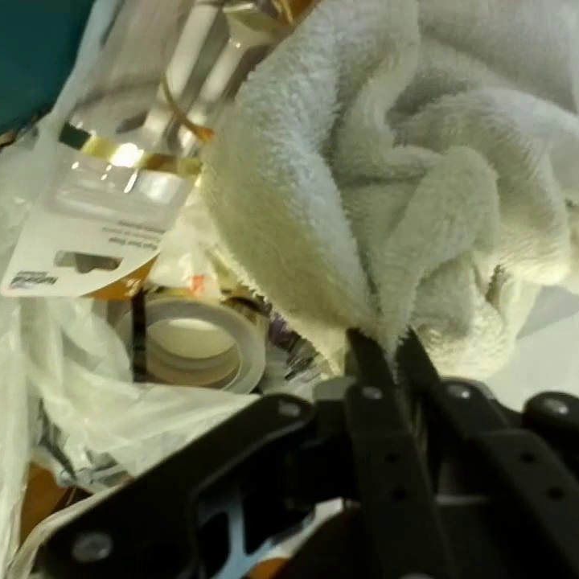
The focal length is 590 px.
Input: Going by the image alone, is the white terry cloth at (395, 183) on the right or the left of the tape roll at (206, 334)?
Output: right
Input: For grasp planning: is the width of the tape roll at (206, 334) more than 9 cm? Write 1 for yes and 0 for no.
Output: 0
Input: compared to the tape roll at (206, 334), is the white terry cloth at (395, 183) farther from or closer to the camera?
Output: closer
Input: With the white terry cloth at (395, 183) as the reference, is the tape roll at (206, 334) down or up on screen?
Output: down
